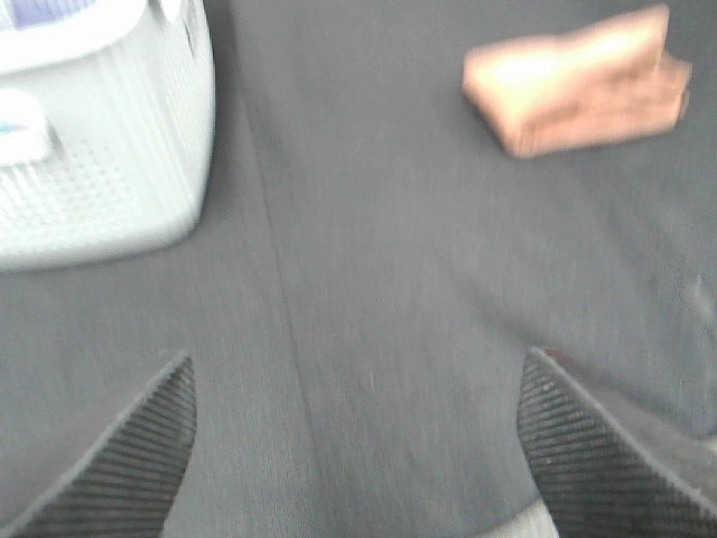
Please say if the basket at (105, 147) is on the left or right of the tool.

Left

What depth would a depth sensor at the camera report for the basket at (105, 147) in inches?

About 14.0 inches

